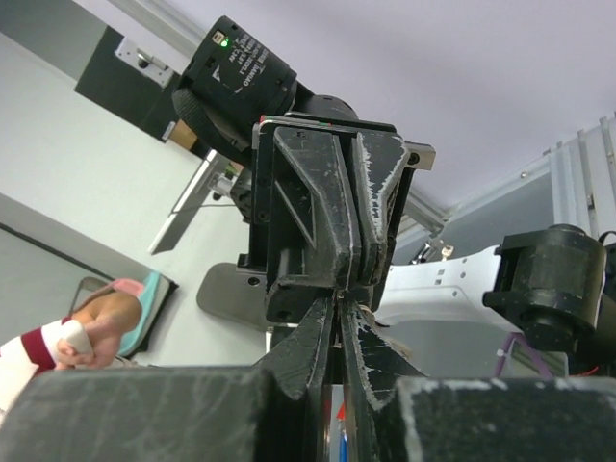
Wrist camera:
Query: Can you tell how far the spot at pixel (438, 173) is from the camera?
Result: 0.647 m.
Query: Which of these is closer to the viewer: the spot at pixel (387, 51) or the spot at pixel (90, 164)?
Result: The spot at pixel (387, 51).
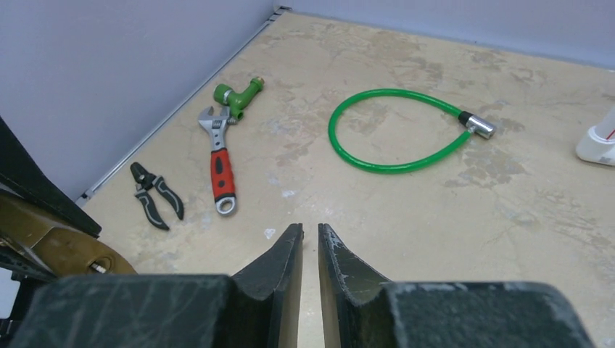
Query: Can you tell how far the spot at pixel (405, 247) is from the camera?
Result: 0.418 m.
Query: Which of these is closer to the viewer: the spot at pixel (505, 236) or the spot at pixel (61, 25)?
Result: The spot at pixel (505, 236).
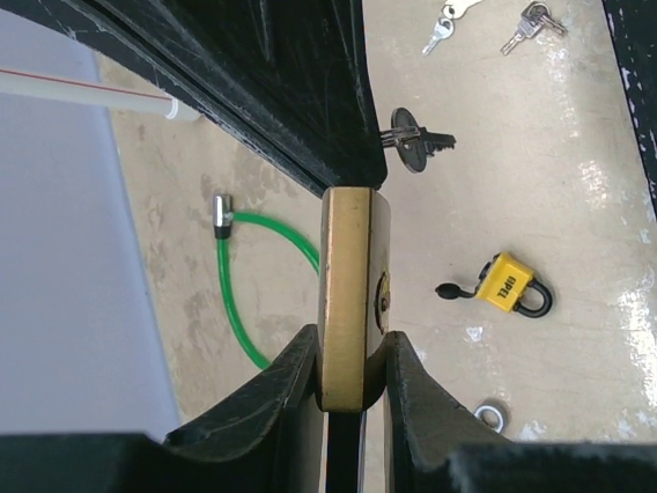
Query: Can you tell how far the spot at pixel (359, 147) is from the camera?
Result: 0.118 m.
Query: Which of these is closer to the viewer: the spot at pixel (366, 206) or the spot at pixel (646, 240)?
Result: The spot at pixel (366, 206).
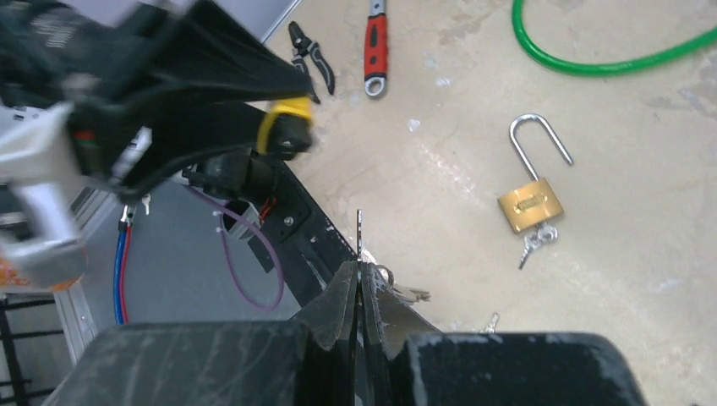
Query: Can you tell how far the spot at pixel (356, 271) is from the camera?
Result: 0.127 m.
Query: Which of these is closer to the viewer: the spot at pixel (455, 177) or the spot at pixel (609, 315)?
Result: The spot at pixel (609, 315).
